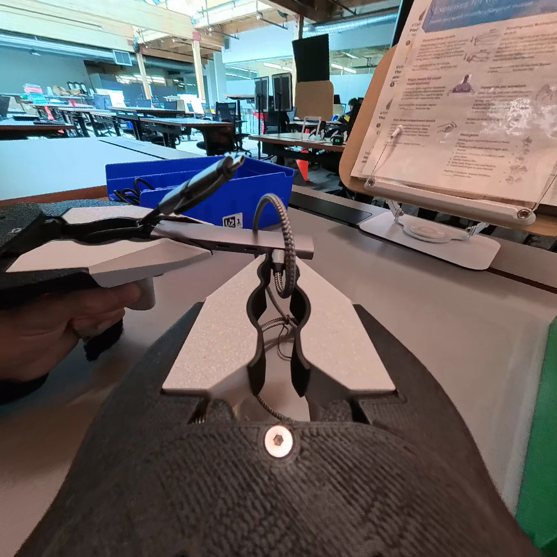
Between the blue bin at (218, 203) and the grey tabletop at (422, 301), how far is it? 32.8 centimeters
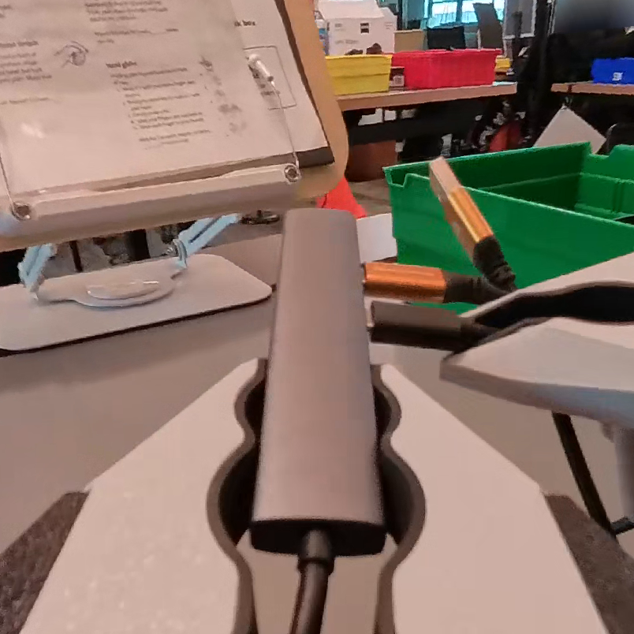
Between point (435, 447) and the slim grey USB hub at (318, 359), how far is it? 3.3 centimeters
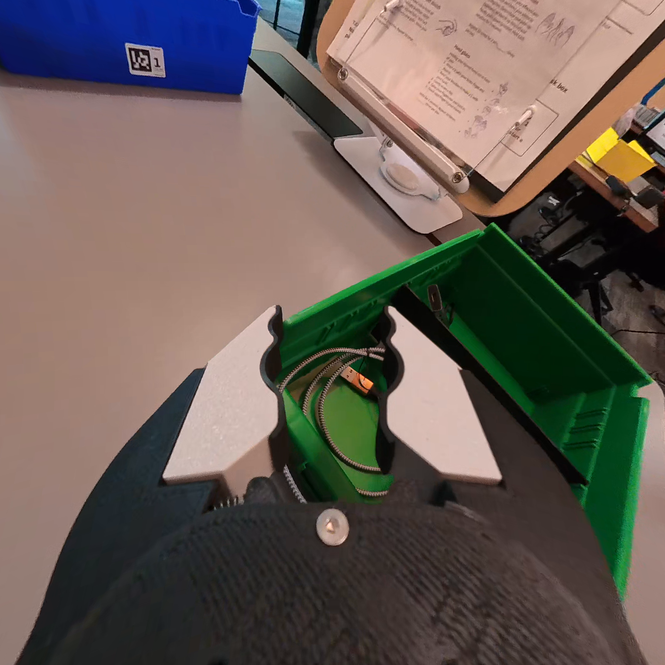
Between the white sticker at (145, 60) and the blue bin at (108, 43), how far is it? 3.8 centimeters
